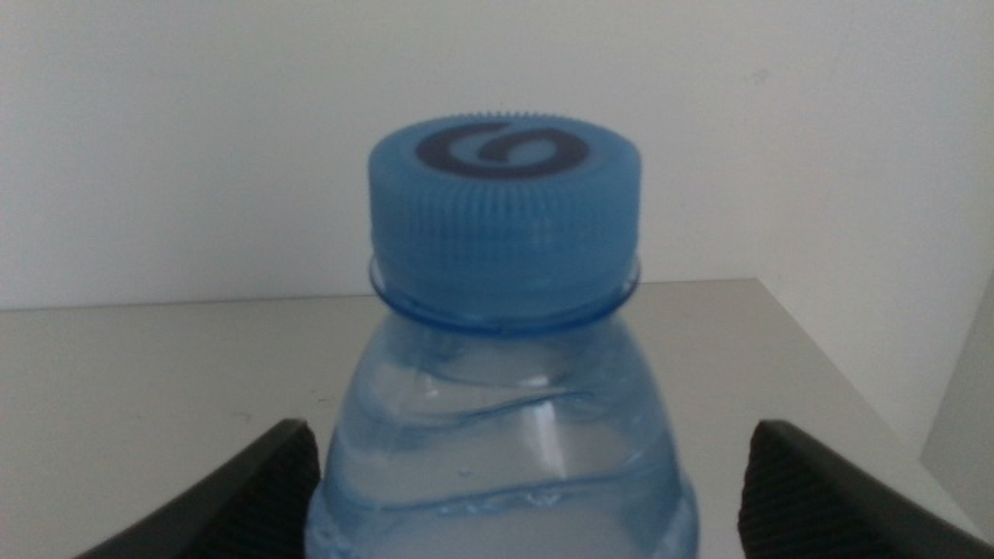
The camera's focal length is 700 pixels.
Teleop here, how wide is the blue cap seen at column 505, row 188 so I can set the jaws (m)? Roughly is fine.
Around 0.14 m.
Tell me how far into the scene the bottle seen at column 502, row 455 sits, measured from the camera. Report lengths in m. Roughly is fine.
Around 0.27 m.
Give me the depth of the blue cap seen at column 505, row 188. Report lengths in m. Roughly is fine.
Around 0.35 m.
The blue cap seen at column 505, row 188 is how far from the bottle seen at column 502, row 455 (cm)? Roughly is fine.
Around 14 cm.
